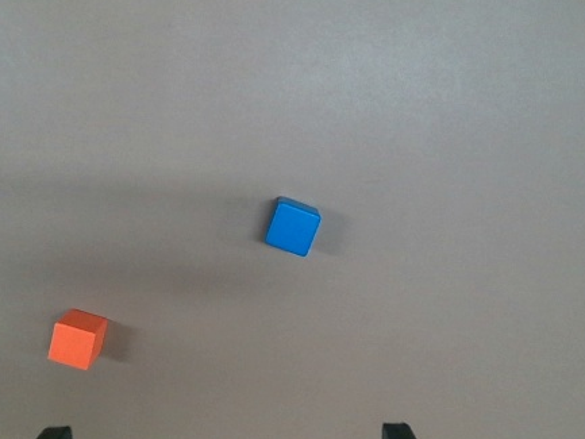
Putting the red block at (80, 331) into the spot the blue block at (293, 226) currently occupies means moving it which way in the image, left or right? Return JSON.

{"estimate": "right"}

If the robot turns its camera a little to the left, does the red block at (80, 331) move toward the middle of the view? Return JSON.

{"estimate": "yes"}

